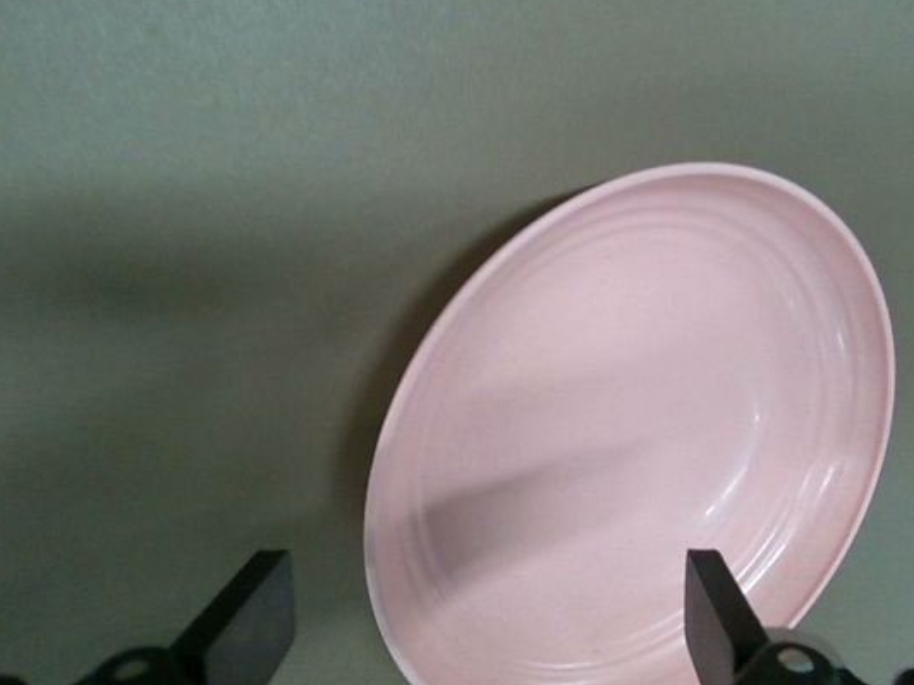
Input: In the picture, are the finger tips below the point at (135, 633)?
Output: no
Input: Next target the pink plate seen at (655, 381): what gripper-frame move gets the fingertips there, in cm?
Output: right: 5.1 centimetres, up: 3.4 centimetres, forward: 6.3 centimetres
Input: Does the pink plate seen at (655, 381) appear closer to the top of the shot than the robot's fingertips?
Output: yes
